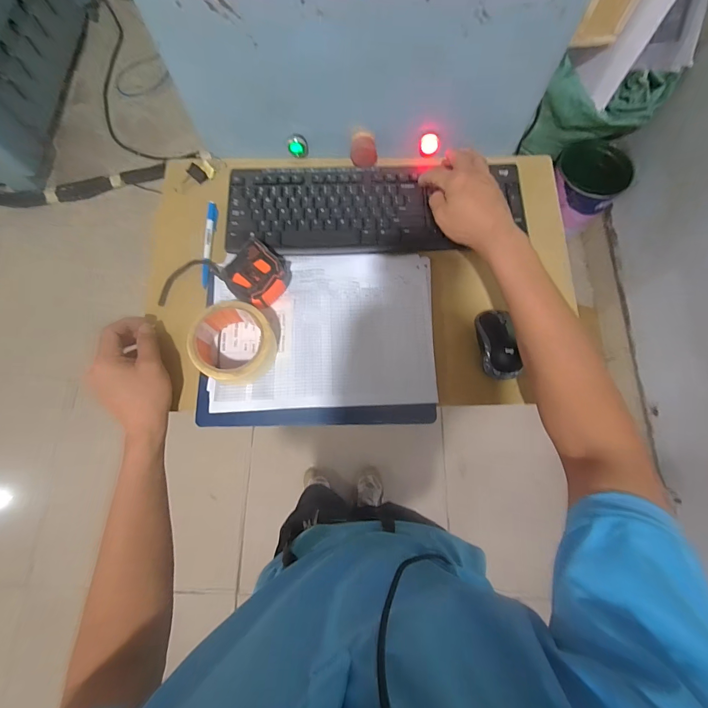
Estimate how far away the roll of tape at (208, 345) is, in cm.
44.2
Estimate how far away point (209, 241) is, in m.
0.505
